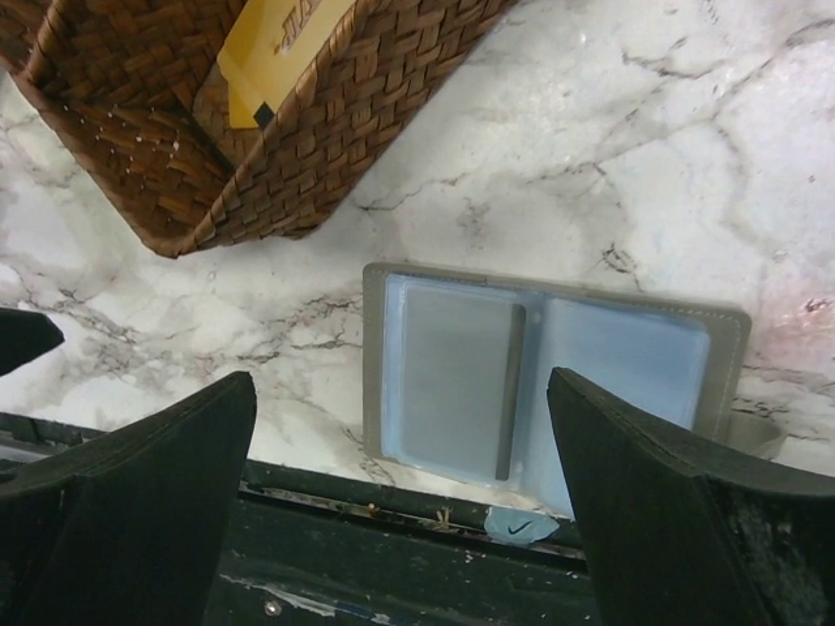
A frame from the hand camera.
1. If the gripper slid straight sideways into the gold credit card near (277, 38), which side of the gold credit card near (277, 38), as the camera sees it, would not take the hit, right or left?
Left
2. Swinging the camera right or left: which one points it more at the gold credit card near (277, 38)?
Left
